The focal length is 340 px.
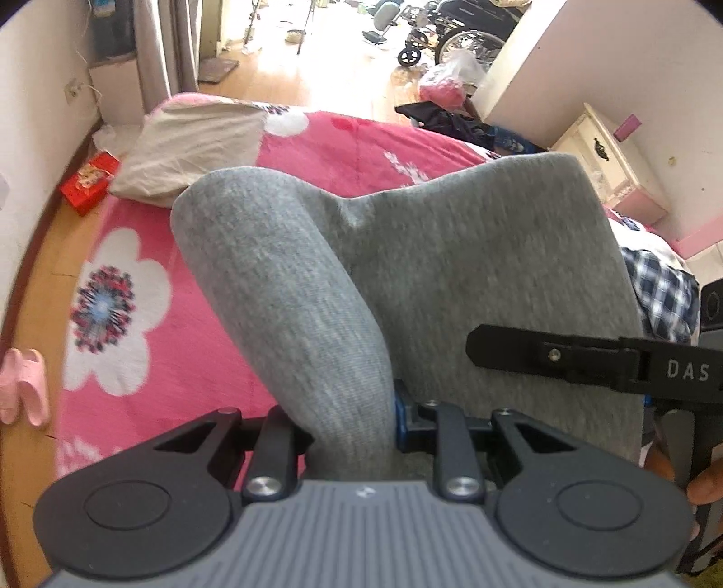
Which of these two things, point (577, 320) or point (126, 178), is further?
point (126, 178)

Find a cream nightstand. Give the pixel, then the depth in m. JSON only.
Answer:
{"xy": [605, 158], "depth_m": 1.121}

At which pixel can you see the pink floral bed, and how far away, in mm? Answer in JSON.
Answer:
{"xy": [135, 280], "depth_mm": 416}

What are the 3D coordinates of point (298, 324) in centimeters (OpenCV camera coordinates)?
(-1.8, 0.3, 9.3)

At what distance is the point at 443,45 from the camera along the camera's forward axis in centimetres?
149.6

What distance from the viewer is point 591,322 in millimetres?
137

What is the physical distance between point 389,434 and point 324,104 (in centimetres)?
167.8

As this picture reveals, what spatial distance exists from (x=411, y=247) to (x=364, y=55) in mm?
2235

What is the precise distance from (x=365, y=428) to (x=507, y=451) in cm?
4.1

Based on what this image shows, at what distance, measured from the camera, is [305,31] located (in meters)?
1.55

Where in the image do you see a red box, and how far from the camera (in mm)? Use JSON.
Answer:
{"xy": [90, 181], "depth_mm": 880}

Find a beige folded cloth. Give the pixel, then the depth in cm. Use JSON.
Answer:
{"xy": [190, 144], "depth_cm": 47.4}

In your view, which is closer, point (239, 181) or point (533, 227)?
point (239, 181)

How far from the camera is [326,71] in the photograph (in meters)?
1.54

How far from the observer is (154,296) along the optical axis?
1.365ft

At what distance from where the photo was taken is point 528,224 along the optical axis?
0.15 m

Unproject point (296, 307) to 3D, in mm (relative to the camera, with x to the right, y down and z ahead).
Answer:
(-19, -1, 94)

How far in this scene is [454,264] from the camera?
0.16 meters

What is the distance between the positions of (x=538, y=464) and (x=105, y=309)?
533mm

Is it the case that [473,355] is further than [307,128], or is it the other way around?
[307,128]

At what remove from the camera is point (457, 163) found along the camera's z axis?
688 mm

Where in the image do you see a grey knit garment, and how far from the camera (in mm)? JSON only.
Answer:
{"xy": [452, 271], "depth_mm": 157}

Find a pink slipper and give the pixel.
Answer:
(22, 389)
